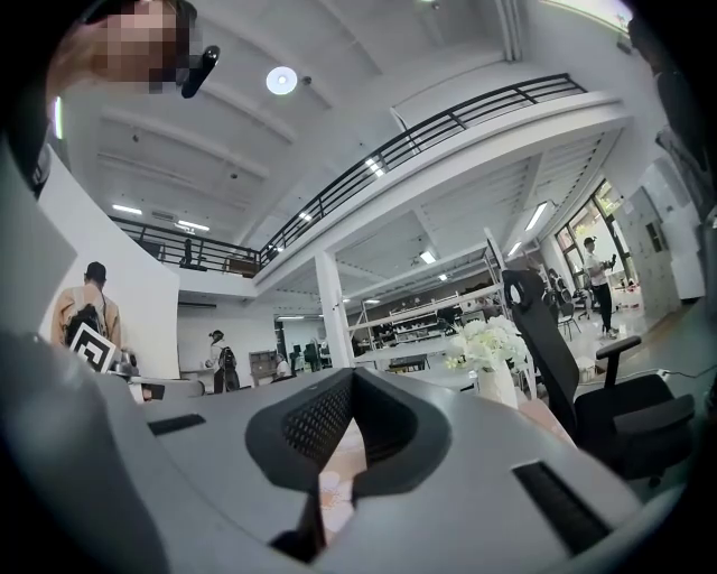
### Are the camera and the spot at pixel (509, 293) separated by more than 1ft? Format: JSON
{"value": true}

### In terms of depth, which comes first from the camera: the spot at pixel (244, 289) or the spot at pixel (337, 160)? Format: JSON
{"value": "spot at pixel (244, 289)"}

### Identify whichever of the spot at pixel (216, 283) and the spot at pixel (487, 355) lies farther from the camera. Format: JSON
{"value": "spot at pixel (216, 283)"}

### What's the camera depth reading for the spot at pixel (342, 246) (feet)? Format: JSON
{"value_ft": 8.3}

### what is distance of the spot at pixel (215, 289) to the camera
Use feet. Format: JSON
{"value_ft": 10.4}

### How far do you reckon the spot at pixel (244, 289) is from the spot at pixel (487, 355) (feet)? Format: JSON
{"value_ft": 14.9}

